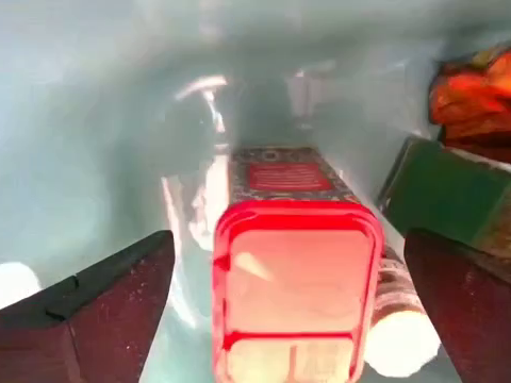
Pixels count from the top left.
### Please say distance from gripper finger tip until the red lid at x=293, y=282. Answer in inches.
0.6in.

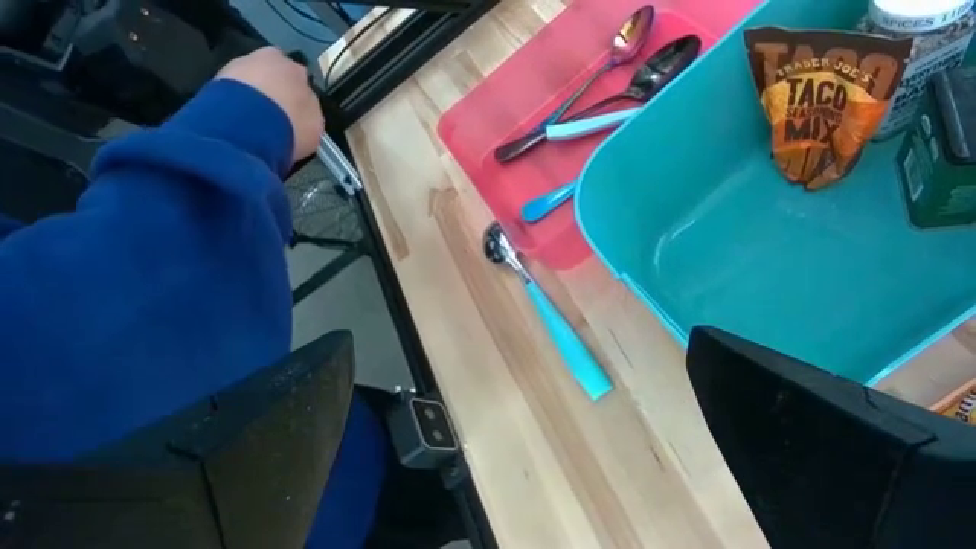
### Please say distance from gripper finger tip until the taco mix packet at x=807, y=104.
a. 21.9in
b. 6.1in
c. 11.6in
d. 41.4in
c.

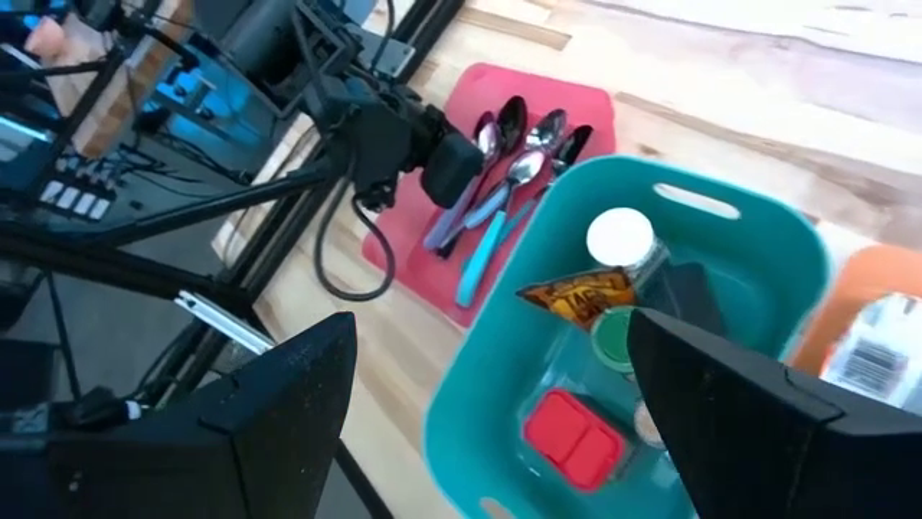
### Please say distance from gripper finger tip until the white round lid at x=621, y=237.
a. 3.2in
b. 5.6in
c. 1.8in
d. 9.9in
d.

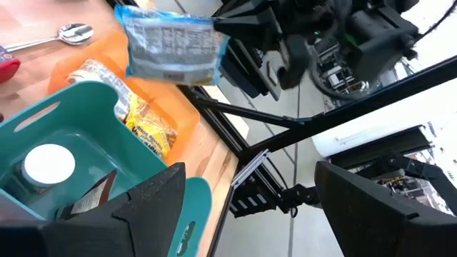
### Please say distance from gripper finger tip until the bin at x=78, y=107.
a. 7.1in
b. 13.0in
b.

